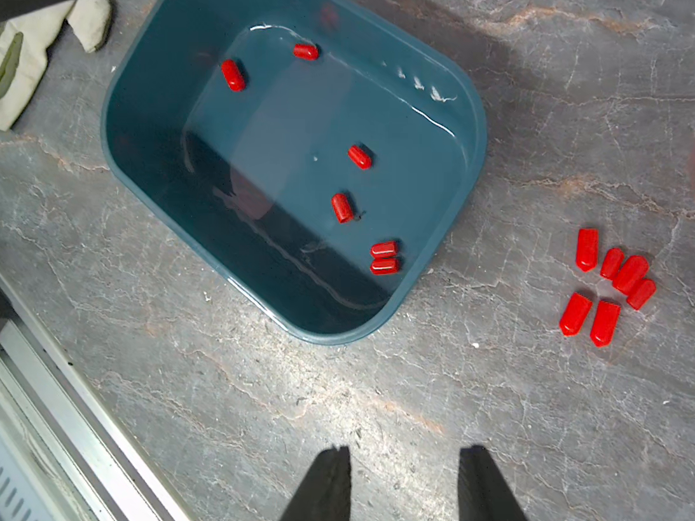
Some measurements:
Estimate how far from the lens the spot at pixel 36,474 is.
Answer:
39.4 centimetres
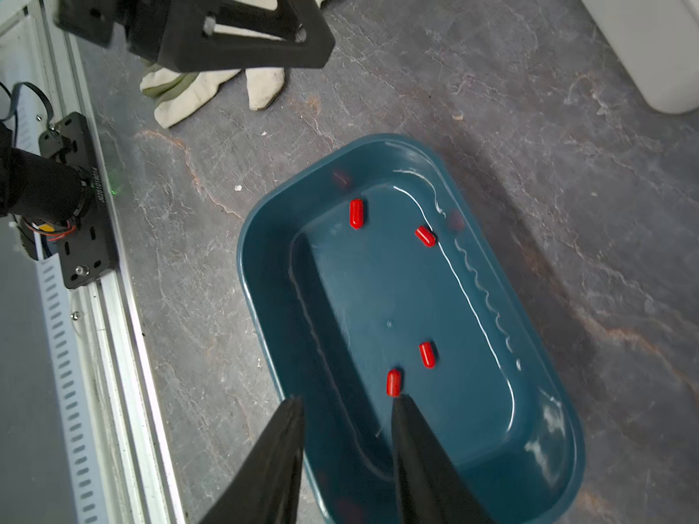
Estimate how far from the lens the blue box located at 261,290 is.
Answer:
22.9 centimetres
